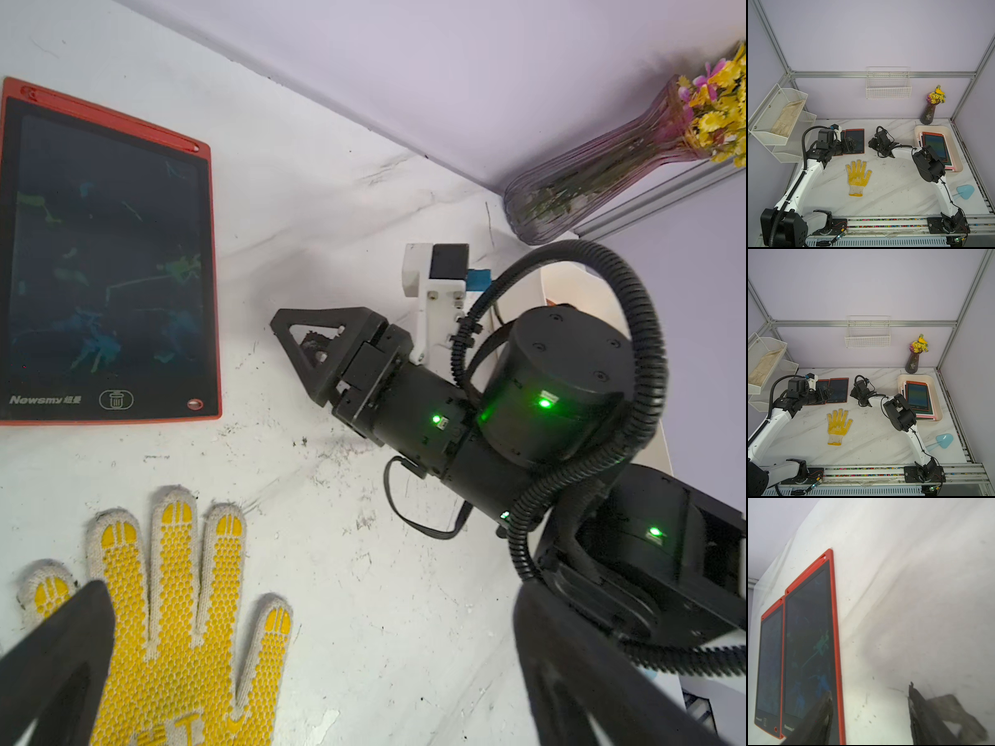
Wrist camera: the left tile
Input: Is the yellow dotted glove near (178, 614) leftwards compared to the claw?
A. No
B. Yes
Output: B
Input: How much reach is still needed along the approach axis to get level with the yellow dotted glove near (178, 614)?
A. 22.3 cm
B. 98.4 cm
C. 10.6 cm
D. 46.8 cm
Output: C
